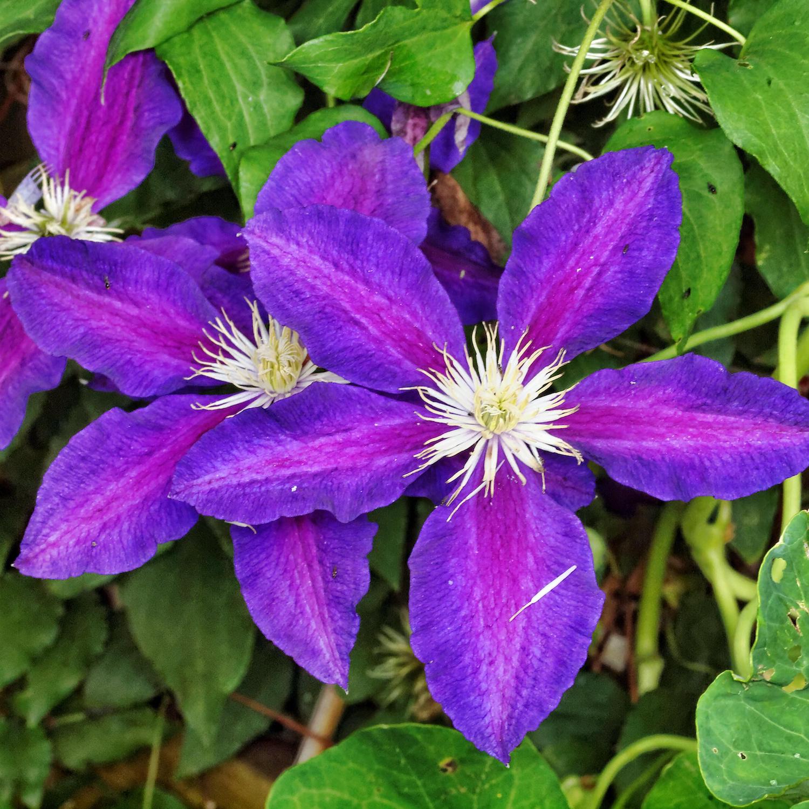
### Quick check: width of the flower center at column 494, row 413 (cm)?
approx. 3.1 cm

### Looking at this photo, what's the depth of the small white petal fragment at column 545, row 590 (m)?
approx. 0.233 m

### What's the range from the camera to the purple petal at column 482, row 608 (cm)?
approx. 23.5 cm

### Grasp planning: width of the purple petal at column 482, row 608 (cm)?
approx. 3.4 cm

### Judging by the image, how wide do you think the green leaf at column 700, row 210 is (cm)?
approx. 3.0 cm

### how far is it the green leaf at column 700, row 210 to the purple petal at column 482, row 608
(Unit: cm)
approx. 9.1 cm

